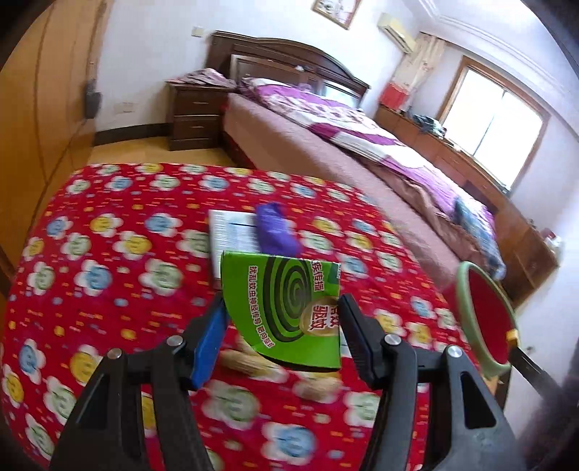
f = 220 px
**Tell me how far it is between the red flowered tablecloth at (109,261) and the green mosquito-coil box at (290,304). Report lengths in centimetres. Leave out the unit.**
19.0

**Out of the red flowered tablecloth at (109,261) and the green mosquito-coil box at (290,304), which is closer in?**
green mosquito-coil box

**Quick one: depth of point (243,315) in centimetres? Leave out the unit.**
9.3

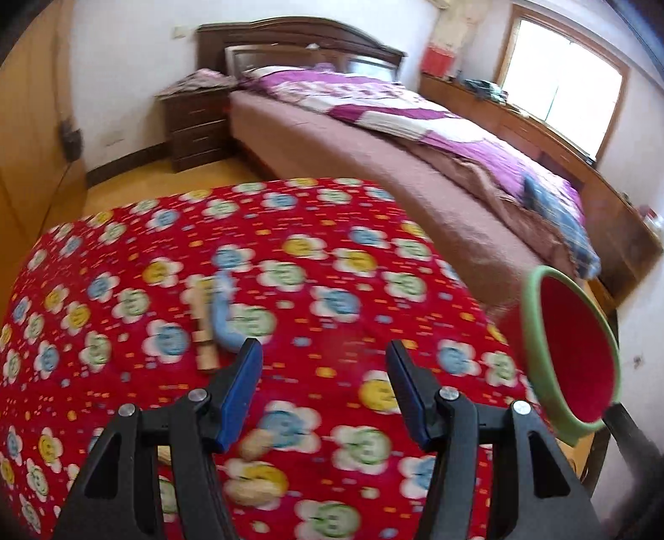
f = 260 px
**Tell me how far it is between the dark nightstand at (194,123) and the blue wrapper at (221,315). Report lengths in centimetres. Leave out the unit.**
158.5

**Out of the dark nightstand at (194,123) and the red smiley-flower cloth at (312,272), which is closer in?**
red smiley-flower cloth

**Quick one: depth of point (312,379) in centimetres? Leave out the unit.**
17.1

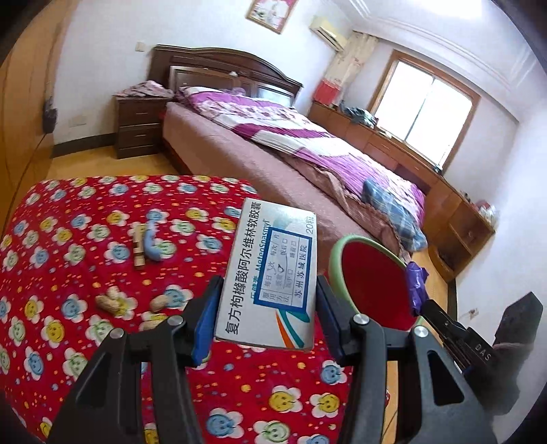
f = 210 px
**Tell me how far it is between the bucket at (371,283) and the pale wooden clothespin at (138,248). Report lengths in centimetres. Leave out the unit.**
50.6

**Out of point (373,334) and the bucket at (371,283), which is closer in?**
point (373,334)

**Quick one: depth of the pale wooden clothespin at (138,248) in centimetres? Leave out the unit.**
25.2

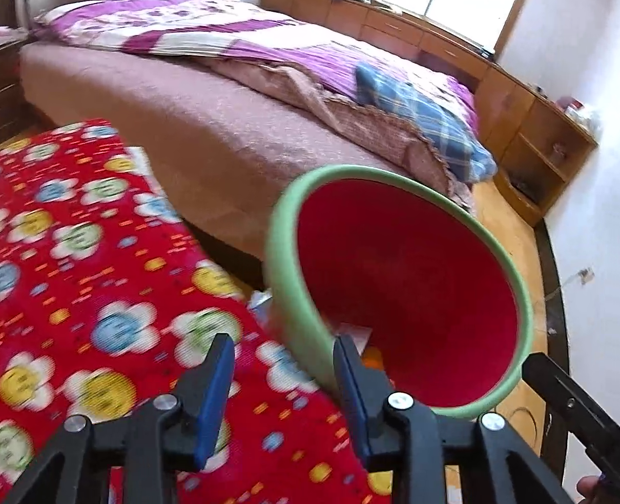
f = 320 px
**Tell me how far it is between the red flowered blanket at (36,256) and point (437,220). Report lengths in centimetres. Leave out the unit.**
37.6

**Out of the red flowered blanket at (36,256) and the bed at (215,113), which is closer in?**
red flowered blanket

**Quick one: depth of point (257,368) in centimetres? Leave out the unit.**
16.4

